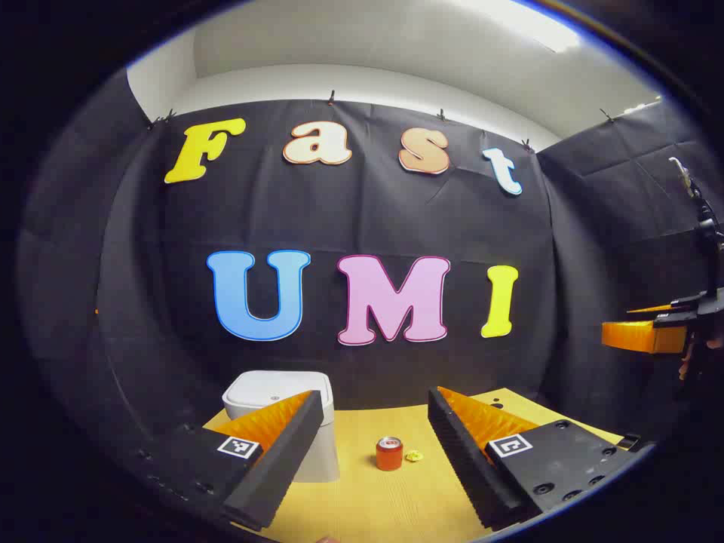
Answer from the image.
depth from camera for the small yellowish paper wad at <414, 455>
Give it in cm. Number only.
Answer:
42.1
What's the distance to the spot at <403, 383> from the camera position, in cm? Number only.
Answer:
75.1
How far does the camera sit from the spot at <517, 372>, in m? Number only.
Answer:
0.782
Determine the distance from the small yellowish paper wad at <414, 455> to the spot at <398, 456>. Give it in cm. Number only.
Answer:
6.6
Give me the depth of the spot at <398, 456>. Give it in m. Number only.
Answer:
0.393
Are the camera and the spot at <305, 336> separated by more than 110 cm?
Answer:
No.
